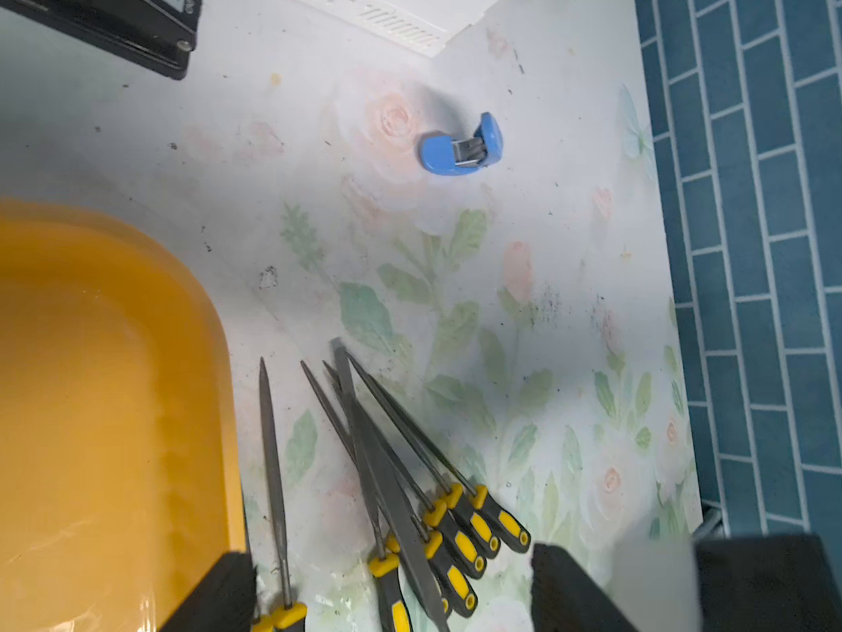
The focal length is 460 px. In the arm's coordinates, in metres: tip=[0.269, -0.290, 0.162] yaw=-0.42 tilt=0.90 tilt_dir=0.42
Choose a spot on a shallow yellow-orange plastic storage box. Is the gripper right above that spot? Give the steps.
Shallow yellow-orange plastic storage box: pixel (6, 339)
Spot straight below the gripper: (234, 480)
Gap right in the picture: about -0.067 m
Gap up in the picture: about 0.047 m
Picture right, in the arm's axes = (cos(yaw), sin(yaw)) = (cos(-0.42), sin(-0.42)) = (0.913, -0.408)
Picture up, in the arm's axes = (-sin(yaw), cos(yaw)) = (0.408, 0.913)
Move = gap right * picture right + gap up * picture up = -0.067 * (0.913, -0.408) + 0.047 * (0.408, 0.913) = (-0.042, 0.070) m
Target = tip + move = (0.269, -0.290) + (-0.042, 0.070) = (0.227, -0.220) m
Distance to move = sqrt((-0.042)^2 + 0.070^2) = 0.082 m
Lined up (within 0.02 m)? 0.082 >= 0.02, so no
